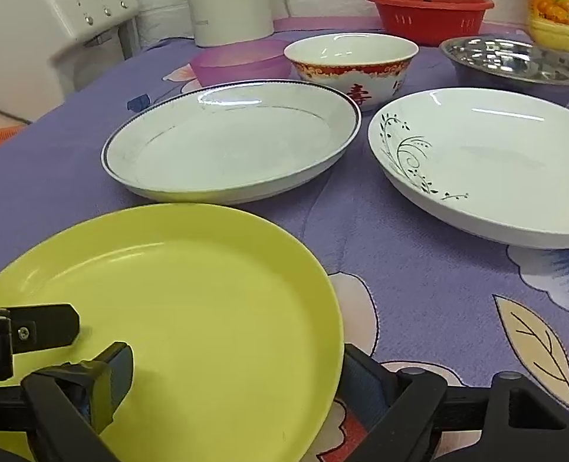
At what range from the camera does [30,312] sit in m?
0.140

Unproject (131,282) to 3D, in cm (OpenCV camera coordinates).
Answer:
(-6.7, 2.3, 18.5)

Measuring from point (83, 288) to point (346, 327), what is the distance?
0.117 metres

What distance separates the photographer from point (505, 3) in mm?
609

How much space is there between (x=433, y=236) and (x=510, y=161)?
0.104 metres

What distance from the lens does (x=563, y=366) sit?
5.86 inches

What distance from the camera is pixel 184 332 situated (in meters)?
0.162

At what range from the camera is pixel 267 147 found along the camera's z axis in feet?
1.010

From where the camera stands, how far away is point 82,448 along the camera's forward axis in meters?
0.059

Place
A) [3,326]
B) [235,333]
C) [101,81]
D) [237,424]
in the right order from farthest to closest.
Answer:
[101,81], [235,333], [237,424], [3,326]

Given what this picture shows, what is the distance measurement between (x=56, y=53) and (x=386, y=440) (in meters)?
0.714

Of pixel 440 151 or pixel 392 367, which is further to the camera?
pixel 440 151

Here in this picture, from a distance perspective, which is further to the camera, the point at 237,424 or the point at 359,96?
the point at 359,96

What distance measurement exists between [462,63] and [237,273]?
0.869 ft

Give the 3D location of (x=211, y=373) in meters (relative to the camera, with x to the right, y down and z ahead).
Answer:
(-0.025, 0.050, 0.146)

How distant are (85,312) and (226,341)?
0.066 metres

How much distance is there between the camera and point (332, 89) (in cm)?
32.1

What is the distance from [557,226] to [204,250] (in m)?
0.194

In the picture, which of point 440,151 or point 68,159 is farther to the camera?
point 68,159

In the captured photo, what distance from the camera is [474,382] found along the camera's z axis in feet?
0.496

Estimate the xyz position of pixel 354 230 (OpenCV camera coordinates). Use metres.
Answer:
(0.037, -0.001, 0.233)

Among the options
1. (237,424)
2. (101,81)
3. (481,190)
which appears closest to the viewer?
(237,424)

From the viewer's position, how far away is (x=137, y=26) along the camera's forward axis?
30.59 inches
